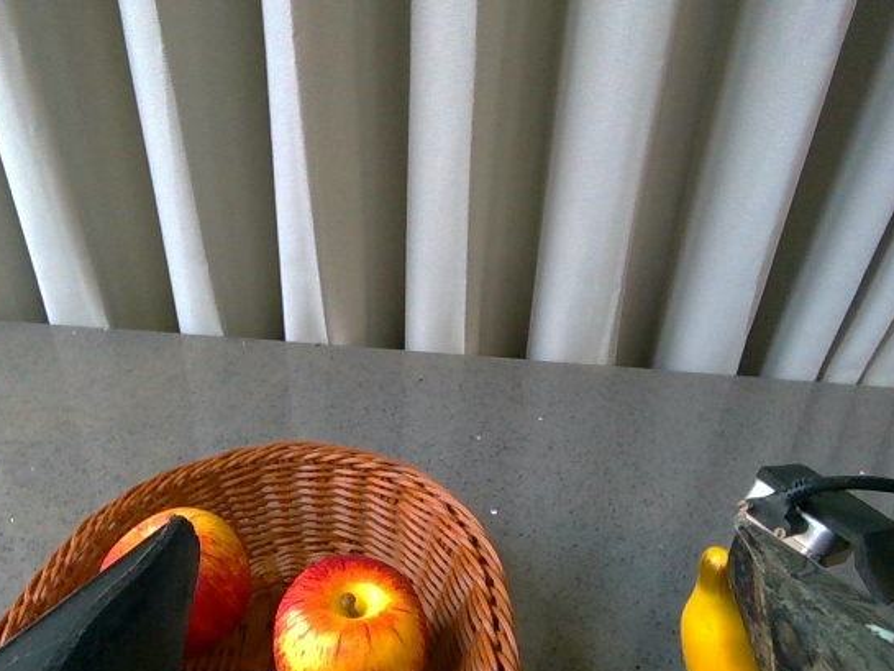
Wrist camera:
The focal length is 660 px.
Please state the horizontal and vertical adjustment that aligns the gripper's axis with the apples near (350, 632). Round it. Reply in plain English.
The sideways and vertical offset from the gripper's axis to the apples near (350, 632) is 3 centimeters left and 15 centimeters down.
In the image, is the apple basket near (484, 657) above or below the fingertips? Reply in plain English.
The apple basket near (484, 657) appears below the fingertips in the image.
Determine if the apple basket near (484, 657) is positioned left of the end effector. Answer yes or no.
No
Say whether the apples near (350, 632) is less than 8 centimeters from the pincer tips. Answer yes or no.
No
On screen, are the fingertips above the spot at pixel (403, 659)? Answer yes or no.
Yes.
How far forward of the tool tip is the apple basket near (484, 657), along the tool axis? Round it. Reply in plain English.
Only counting the approach direction, the apple basket near (484, 657) is forward of the fingertip plane by 11 centimeters.
